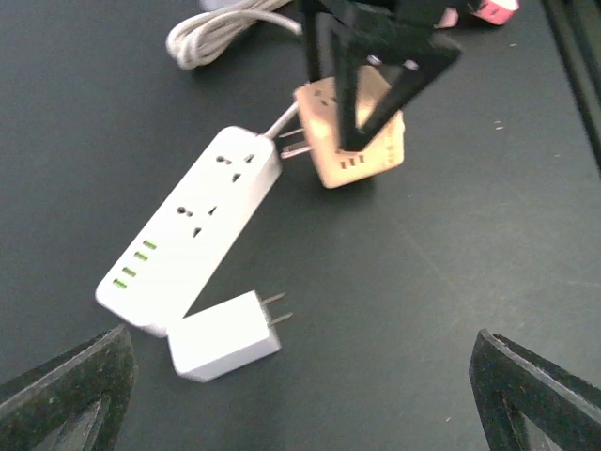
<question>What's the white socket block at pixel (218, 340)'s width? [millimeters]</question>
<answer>roughly 55 mm</answer>
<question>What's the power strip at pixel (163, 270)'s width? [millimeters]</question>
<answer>roughly 57 mm</answer>
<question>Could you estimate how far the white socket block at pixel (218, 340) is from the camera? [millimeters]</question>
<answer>roughly 197 mm</answer>
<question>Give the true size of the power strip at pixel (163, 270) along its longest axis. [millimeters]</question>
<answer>roughly 161 mm</answer>
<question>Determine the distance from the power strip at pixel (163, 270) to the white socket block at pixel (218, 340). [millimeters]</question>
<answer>roughly 70 mm</answer>
